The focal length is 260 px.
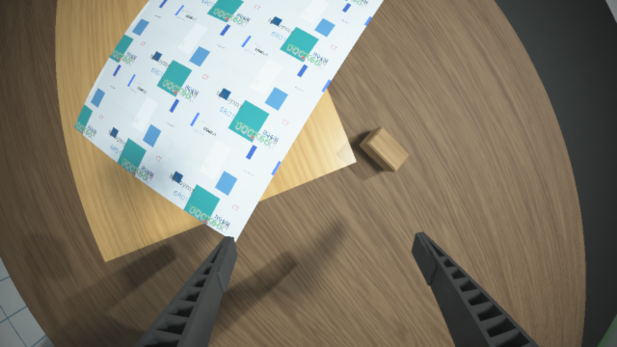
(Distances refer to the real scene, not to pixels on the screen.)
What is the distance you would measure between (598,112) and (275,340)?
2526mm

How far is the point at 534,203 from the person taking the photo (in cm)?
24.8

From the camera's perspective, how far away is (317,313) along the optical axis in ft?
0.734

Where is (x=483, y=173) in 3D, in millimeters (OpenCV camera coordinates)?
(186, -1, 236)

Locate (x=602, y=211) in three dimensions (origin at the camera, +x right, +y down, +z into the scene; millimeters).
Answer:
(2370, 307, 1127)

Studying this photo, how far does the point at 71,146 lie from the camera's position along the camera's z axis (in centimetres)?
19.2

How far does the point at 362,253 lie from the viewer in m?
0.225

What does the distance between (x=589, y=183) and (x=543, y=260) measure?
1.843 meters

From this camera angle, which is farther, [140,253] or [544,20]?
[544,20]

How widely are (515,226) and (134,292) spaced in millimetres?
434

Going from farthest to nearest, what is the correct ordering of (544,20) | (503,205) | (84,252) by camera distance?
(544,20) > (503,205) > (84,252)

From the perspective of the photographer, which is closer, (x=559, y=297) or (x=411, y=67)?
(x=411, y=67)

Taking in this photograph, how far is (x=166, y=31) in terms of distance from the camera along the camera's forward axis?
0.198m

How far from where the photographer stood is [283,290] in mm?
220

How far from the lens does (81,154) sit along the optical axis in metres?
0.194

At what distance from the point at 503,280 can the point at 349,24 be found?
0.346 meters

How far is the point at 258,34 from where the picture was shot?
0.208m

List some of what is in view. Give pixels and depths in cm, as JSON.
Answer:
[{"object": "block", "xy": [384, 149], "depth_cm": 19.8}]
